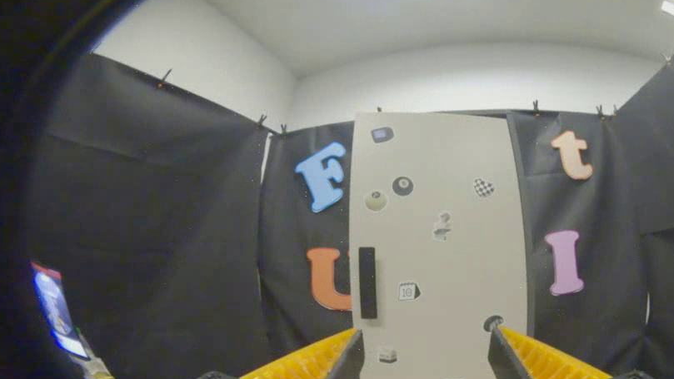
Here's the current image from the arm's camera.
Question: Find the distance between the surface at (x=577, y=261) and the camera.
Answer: 72 cm

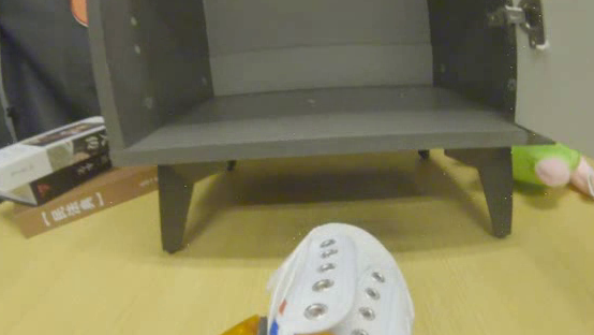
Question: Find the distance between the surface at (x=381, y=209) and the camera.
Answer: 42 cm

